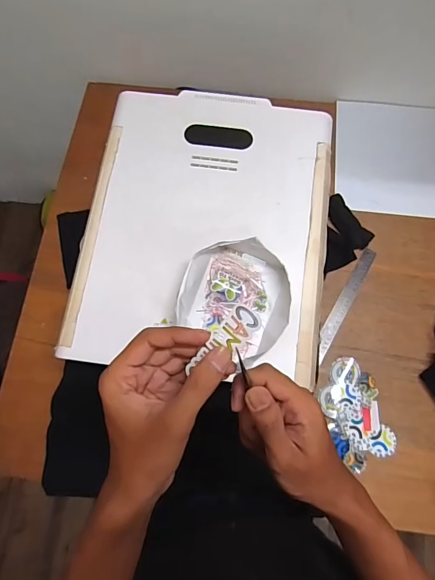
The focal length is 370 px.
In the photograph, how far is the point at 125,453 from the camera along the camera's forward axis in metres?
0.265

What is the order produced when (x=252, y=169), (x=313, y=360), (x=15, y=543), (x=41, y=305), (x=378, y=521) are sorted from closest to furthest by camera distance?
(x=378, y=521)
(x=313, y=360)
(x=252, y=169)
(x=41, y=305)
(x=15, y=543)

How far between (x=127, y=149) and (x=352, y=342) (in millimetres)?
562

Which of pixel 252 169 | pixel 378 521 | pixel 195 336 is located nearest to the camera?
pixel 195 336

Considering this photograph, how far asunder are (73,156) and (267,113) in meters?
0.466

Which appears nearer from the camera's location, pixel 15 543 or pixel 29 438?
pixel 29 438

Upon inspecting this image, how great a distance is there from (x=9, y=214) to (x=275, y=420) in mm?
1885

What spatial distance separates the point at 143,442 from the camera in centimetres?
26.1

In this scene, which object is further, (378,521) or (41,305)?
(41,305)

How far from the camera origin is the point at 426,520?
651 millimetres

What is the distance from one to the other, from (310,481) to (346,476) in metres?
0.036

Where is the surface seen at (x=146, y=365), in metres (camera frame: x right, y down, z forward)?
(-0.056, 0.060, 0.294)

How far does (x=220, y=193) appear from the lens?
2.135 ft

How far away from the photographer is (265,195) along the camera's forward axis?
643 mm

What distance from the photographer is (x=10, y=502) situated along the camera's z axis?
1339mm

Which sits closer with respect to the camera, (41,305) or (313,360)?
(313,360)

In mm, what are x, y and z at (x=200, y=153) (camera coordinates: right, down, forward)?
(-30, -244, 661)

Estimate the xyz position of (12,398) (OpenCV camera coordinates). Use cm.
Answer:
(-38.1, 20.1, 68.7)

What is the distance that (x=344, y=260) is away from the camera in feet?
2.555

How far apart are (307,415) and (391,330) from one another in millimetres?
534

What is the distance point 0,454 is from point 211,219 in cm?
56.2

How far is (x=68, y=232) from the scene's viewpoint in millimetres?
811

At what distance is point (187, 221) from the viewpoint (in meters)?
0.641
